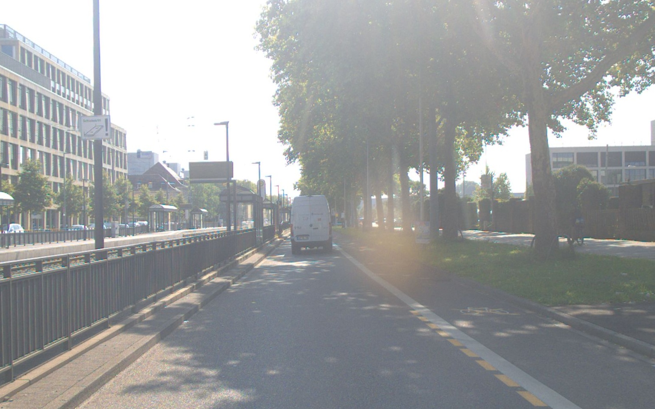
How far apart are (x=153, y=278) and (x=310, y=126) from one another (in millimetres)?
37079

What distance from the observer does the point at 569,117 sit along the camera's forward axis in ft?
117

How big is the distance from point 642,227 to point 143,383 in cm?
3085

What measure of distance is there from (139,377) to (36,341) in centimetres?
101

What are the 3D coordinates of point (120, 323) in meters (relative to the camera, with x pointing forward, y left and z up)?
(8.96, 2.71, -1.49)

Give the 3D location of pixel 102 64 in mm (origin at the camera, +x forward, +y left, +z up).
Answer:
(9127, 2975, 1766)

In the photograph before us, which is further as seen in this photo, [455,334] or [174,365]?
[455,334]

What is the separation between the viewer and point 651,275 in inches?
593

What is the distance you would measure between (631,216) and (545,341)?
27.3 metres

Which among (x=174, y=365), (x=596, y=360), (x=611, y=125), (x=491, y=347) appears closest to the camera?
(x=174, y=365)

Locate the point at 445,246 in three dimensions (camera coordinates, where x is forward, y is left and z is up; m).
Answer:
(30.95, -5.25, -1.78)

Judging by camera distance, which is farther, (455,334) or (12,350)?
(455,334)

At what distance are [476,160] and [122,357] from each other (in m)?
58.0

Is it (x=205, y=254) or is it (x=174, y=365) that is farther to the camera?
(x=205, y=254)

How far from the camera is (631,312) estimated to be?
1060 centimetres

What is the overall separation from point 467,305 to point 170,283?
5.42 meters

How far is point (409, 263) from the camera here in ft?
77.7

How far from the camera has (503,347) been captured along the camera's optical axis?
27.5 feet

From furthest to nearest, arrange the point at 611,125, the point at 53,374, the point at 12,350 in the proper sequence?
the point at 611,125, the point at 53,374, the point at 12,350

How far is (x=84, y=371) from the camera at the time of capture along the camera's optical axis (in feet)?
20.9

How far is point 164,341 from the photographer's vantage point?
340 inches

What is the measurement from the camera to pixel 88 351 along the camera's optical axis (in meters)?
7.28

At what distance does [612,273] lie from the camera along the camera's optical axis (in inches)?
625
